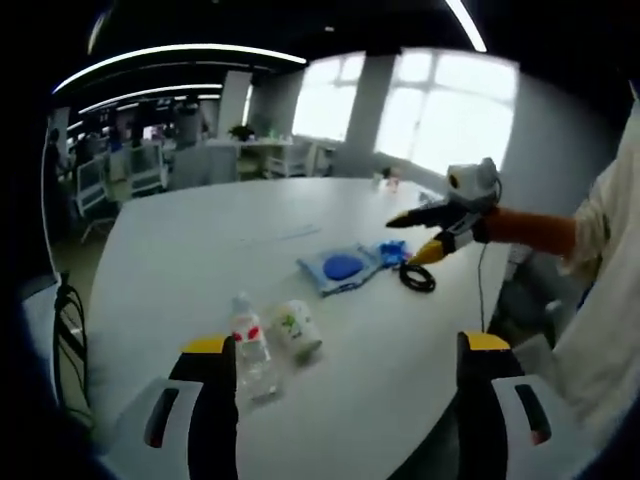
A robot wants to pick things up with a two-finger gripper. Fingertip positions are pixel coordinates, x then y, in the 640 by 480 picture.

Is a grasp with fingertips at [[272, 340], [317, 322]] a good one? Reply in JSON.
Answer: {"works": true}

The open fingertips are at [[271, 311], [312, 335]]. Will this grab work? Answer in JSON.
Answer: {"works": false, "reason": "finger_hits_object"}

